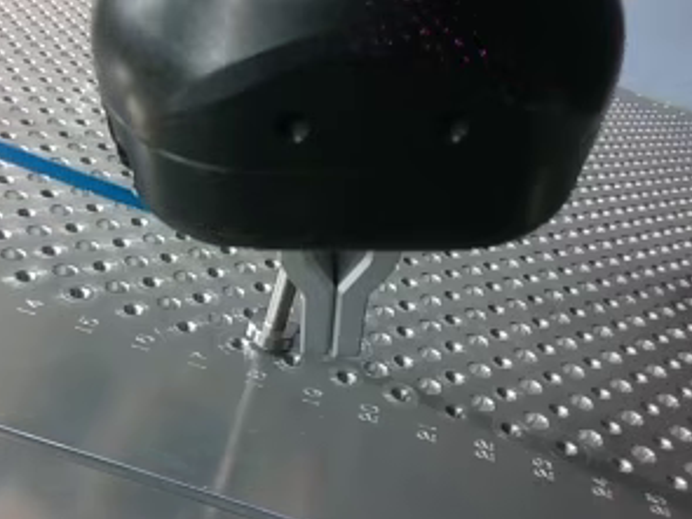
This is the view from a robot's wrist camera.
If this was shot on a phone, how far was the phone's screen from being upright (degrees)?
about 29 deg
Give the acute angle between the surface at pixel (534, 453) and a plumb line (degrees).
about 90 deg
